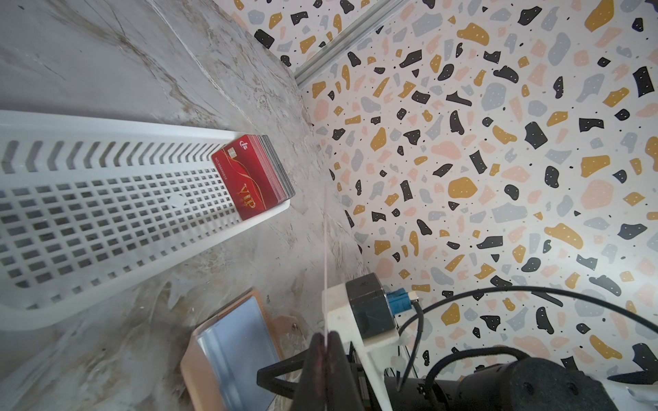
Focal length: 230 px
Prompt: Depth to the spot at pixel (446, 101), please. Answer in a sentence.
Response: The depth at the spot at pixel (446, 101) is 57.9 cm.

Prompt: Tell me if the spot at pixel (444, 24) is farther away than the spot at pixel (245, 124).
Response: Yes.

Prompt: Judging by depth only, is the spot at pixel (165, 344) nearer to the viewer than the spot at pixel (581, 190)?
Response: Yes.

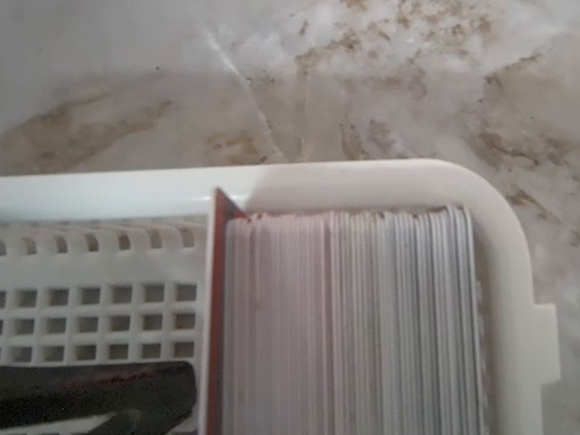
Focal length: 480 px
Prompt: Depth to the spot at pixel (77, 0), please. Answer in a sentence.
Response: The depth at the spot at pixel (77, 0) is 17.3 cm.

Prompt: Tell me if the spot at pixel (12, 41) is farther away than the spot at pixel (181, 306).
Response: Yes.

Prompt: Judging by depth only, is the spot at pixel (267, 384) nearer to the viewer than the spot at pixel (45, 9)?
Response: Yes.

